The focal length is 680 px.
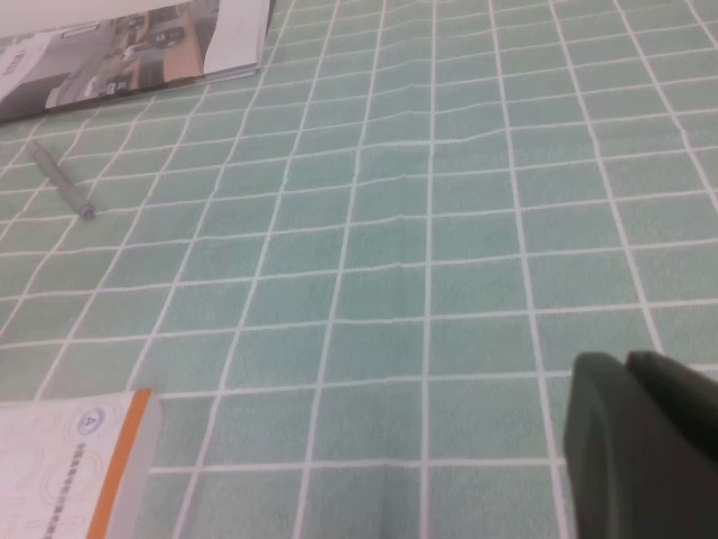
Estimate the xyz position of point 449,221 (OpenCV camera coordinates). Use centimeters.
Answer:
(5.5, -3.1, 37.6)

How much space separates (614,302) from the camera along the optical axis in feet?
1.012

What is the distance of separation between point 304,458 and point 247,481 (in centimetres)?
2.4

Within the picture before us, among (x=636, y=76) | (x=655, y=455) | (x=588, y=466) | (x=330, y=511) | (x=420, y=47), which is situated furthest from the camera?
(x=420, y=47)

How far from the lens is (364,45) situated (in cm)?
58.0

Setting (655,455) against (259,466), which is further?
(259,466)

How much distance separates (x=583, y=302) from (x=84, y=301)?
0.268 metres

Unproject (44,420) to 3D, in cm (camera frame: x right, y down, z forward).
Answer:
(-13.3, 6.3, 29.8)

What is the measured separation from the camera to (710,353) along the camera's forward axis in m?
0.278

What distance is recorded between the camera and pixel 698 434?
0.089 meters

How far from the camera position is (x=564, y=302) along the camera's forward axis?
1.031ft

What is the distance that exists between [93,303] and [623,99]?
1.138 feet

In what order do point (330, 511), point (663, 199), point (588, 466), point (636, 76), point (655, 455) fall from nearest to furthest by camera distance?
point (655, 455) < point (588, 466) < point (330, 511) < point (663, 199) < point (636, 76)

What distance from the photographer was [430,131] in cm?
45.2

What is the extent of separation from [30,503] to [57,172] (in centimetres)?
30.6

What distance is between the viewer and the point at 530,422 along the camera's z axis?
269mm

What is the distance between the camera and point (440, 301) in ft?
1.082

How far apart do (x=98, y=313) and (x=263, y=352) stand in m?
0.109

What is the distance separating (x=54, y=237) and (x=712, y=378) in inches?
15.13

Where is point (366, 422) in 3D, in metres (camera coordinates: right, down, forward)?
(0.007, 0.061, 0.284)

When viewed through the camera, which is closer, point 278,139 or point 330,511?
point 330,511

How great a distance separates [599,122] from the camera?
0.420 metres

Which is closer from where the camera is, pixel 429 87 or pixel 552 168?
pixel 552 168
